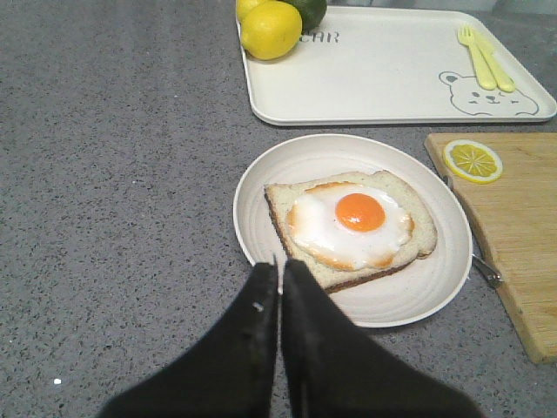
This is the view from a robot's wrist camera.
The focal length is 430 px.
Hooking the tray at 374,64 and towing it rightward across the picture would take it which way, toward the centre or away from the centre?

away from the centre

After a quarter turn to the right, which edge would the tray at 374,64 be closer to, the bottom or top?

bottom

